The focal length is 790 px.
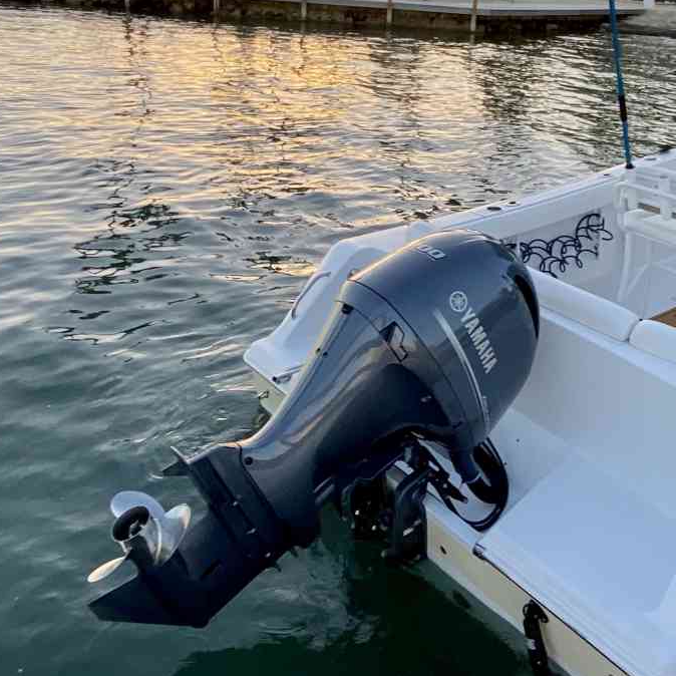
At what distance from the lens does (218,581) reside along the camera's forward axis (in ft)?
9.68

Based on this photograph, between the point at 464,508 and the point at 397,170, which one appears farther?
the point at 397,170

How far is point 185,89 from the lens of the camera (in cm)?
1535

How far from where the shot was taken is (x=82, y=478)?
4.58 m

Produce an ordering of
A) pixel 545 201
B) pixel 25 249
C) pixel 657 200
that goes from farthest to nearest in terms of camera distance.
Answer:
pixel 25 249 > pixel 545 201 > pixel 657 200

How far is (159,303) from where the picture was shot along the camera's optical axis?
651 centimetres

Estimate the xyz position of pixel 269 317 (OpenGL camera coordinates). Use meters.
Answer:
(-0.52, 0.19, -6.29)

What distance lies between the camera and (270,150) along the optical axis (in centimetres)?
1125

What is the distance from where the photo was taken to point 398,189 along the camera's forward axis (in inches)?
383

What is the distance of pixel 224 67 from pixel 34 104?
6059mm

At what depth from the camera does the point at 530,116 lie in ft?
47.7

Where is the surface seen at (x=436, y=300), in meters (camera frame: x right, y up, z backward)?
(0.39, 0.16, -3.06)

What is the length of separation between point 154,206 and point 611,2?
608 centimetres

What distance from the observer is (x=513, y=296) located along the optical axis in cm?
326

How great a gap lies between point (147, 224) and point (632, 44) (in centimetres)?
2307

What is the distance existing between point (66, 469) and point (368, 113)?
420 inches

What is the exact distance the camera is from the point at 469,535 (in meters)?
3.29

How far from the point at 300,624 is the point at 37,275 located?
4390mm

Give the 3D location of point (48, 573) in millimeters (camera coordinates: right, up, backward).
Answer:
(-1298, -1029, -4003)

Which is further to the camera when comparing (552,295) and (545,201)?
(545,201)

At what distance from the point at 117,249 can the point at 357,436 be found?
5126 millimetres

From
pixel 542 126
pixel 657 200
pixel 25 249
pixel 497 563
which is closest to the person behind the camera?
pixel 497 563
